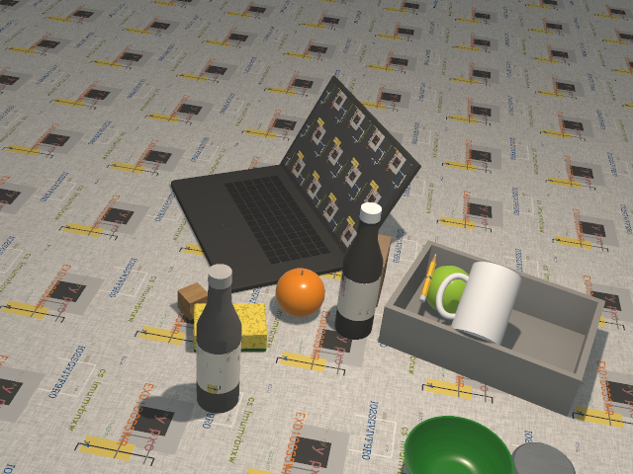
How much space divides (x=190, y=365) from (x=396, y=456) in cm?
32.9

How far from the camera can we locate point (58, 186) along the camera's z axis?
1.53 meters

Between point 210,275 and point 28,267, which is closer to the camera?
point 210,275

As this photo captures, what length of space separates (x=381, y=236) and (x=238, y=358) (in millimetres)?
374

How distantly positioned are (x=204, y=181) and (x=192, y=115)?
0.30m

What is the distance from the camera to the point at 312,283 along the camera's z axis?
1248mm

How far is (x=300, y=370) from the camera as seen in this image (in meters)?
1.19

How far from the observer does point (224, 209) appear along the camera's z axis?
1.49 meters

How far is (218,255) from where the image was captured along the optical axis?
54.20 inches

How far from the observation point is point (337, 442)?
1087mm

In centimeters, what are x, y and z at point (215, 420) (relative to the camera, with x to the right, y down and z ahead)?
(-14.0, 25.3, 110.0)

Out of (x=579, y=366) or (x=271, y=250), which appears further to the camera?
(x=271, y=250)

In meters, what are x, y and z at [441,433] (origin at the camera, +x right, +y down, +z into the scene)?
(0.170, 0.267, 1.083)

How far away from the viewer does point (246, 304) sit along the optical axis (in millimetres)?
1240

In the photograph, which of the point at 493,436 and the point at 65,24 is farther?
the point at 65,24

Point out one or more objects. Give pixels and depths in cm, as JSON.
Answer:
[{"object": "mug", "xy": [483, 300], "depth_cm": 117.5}]

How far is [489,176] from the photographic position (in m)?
1.69

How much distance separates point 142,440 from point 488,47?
1.62m
